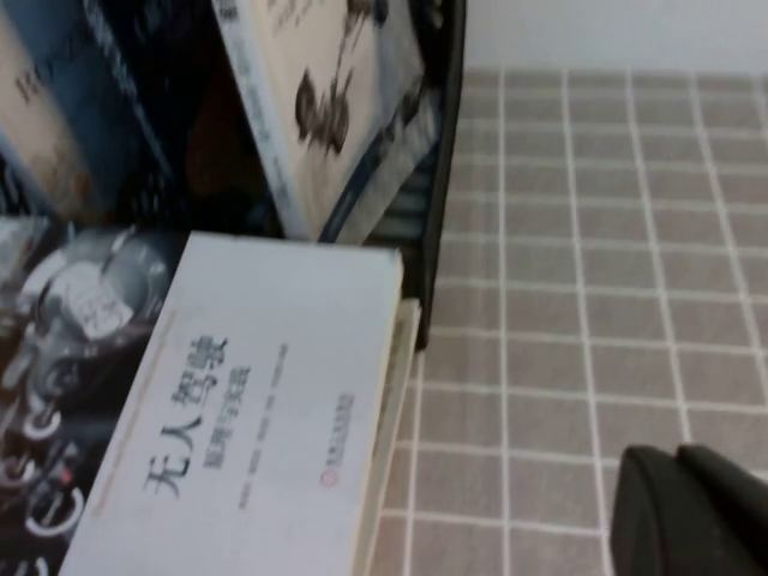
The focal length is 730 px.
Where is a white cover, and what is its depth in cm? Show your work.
Position in the image: (318, 305)
Endpoints: (128, 396), (373, 438)
Apparent size = √((373 - 128)² + (438 - 396)²) = 249 px
True size ≈ 10.7 cm
Distance = focal length · true size / apparent size = 730 · 10.7 / 249 = 31.4 cm
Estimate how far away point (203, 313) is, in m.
0.336
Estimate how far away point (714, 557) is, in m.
0.083
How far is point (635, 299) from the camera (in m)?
0.463
